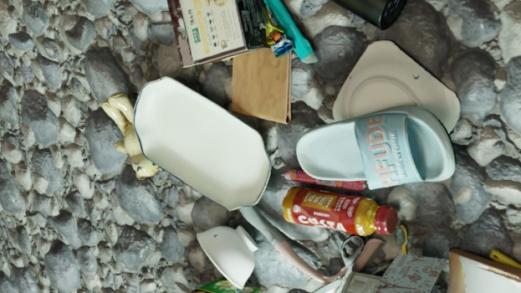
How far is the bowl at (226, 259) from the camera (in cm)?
127.1
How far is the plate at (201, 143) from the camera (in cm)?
124.3
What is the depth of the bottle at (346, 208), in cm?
114.5
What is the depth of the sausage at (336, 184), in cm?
116.3
